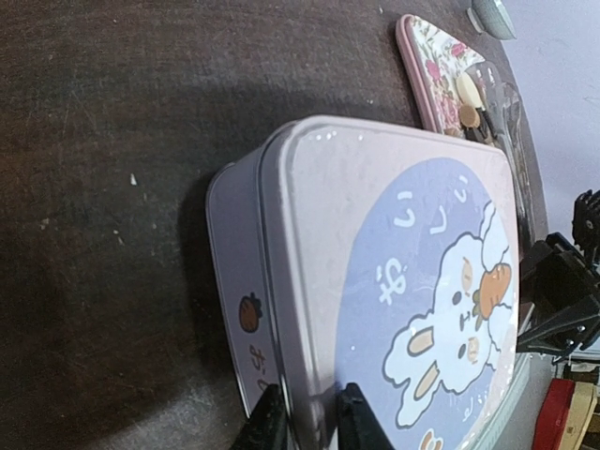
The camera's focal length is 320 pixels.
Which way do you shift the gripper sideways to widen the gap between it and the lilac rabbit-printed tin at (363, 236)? left
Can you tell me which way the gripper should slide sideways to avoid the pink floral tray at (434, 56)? left
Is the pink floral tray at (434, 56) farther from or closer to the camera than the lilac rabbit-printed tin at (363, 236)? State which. farther
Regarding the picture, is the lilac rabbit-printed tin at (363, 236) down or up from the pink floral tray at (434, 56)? down
